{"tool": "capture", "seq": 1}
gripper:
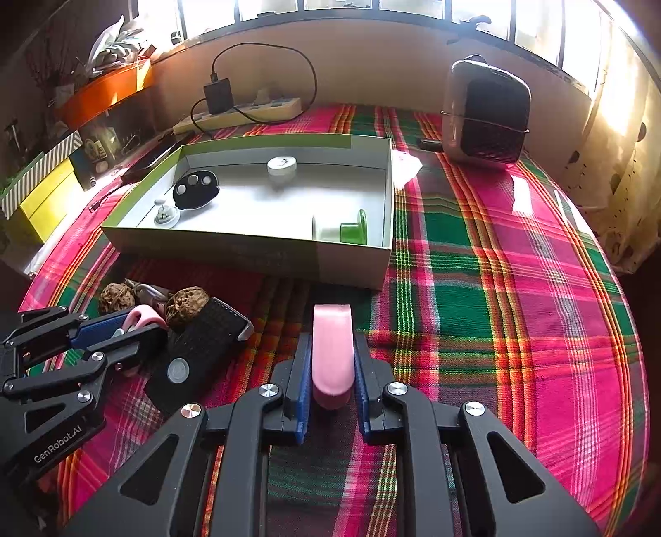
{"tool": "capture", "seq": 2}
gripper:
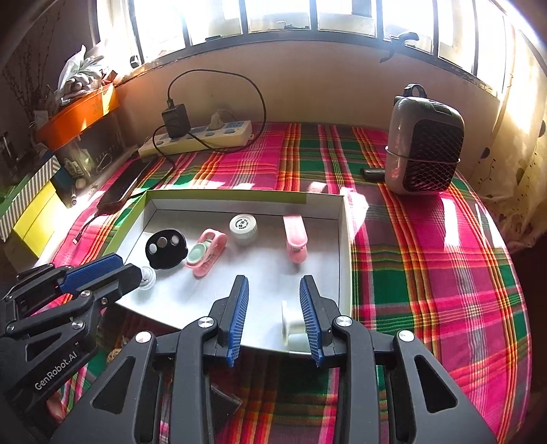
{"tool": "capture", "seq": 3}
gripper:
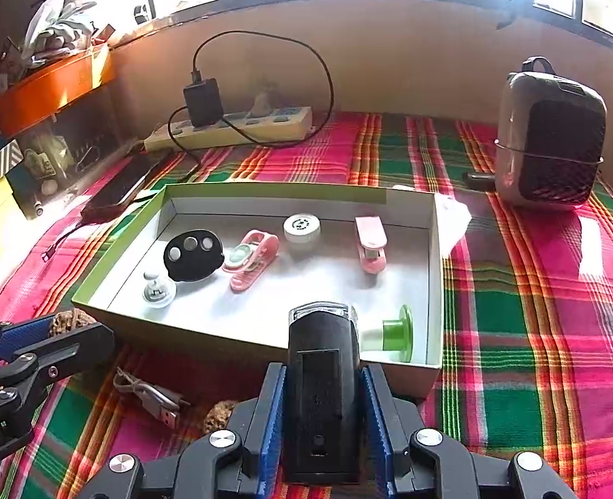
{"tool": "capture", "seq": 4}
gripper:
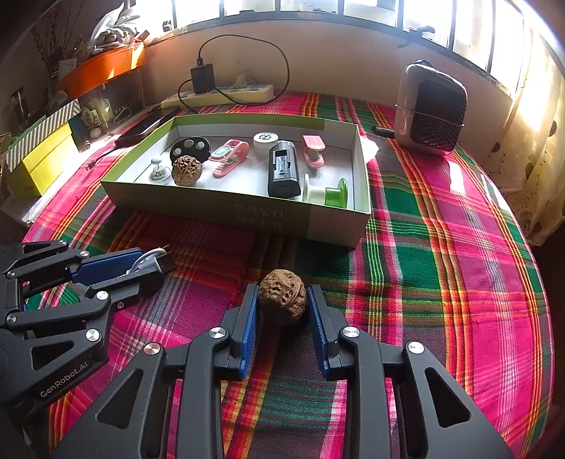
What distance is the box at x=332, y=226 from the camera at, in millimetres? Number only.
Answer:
138
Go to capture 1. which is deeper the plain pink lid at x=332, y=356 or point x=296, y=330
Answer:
point x=296, y=330
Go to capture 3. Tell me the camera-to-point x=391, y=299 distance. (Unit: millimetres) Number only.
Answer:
211
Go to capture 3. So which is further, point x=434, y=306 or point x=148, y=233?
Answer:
point x=148, y=233
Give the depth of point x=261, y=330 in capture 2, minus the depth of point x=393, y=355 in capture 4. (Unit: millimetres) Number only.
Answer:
87
